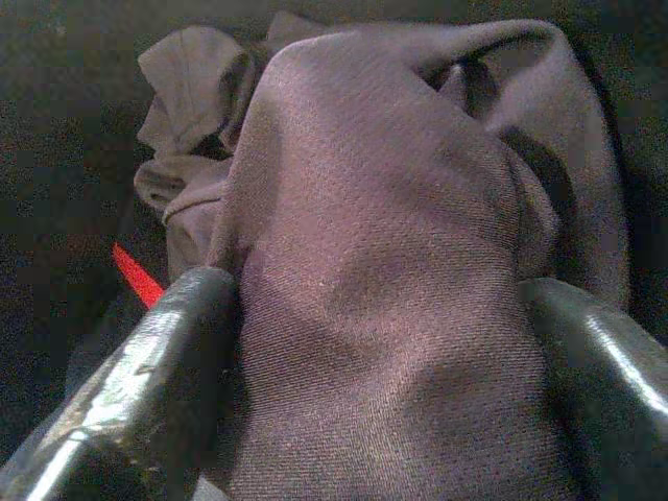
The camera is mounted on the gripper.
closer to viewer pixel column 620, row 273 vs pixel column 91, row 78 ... Pixel column 620, row 273.
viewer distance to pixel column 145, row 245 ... 9.3 inches.
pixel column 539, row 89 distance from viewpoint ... 4.6 inches.
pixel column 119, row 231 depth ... 9.5 inches.
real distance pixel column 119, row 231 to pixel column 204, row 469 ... 7.9 inches.
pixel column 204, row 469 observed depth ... 3.0 inches.
